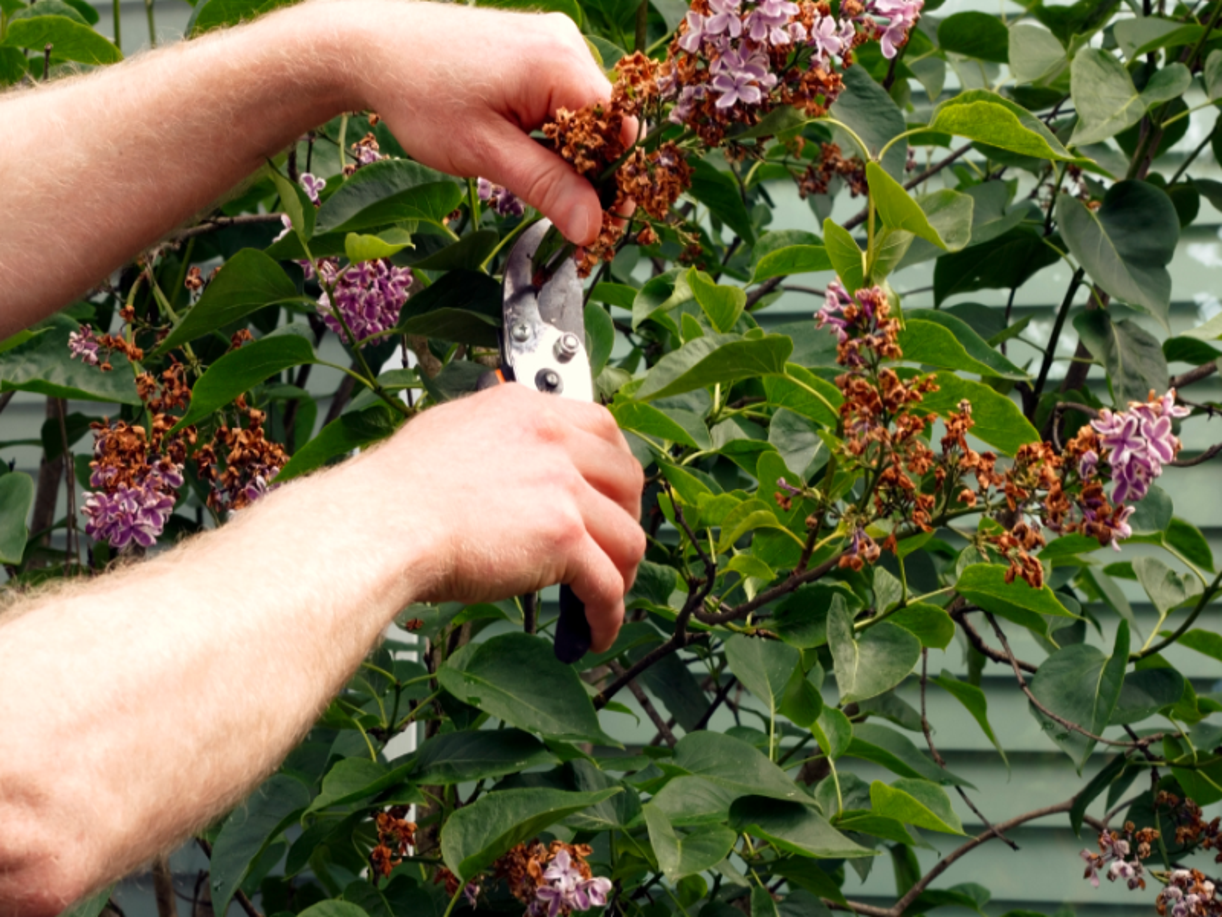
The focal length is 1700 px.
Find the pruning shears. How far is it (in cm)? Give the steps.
Position in the image: (546, 367)
Edge pixels: (533, 226), (576, 661)
Size in pixels = sqrt((576 - 533)**2 + (661 - 226)**2) = 437 px
Real size ~ 20.1 cm
Depth = focal length * real size / size in pixels = 1700 * 20.1 / 437 = 78.2 cm
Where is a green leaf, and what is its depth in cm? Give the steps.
Position in the image: (523, 686)
Edge pixels: (451, 656), (616, 743)
Size in pixels = sqrt((616 - 451)**2 + (743 - 656)**2) = 187 px
Real size ~ 8.9 cm
Depth = focal length * real size / size in pixels = 1700 * 8.9 / 187 = 80.9 cm
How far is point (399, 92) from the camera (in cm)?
77.8
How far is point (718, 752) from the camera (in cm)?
84.8
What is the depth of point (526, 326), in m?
0.777
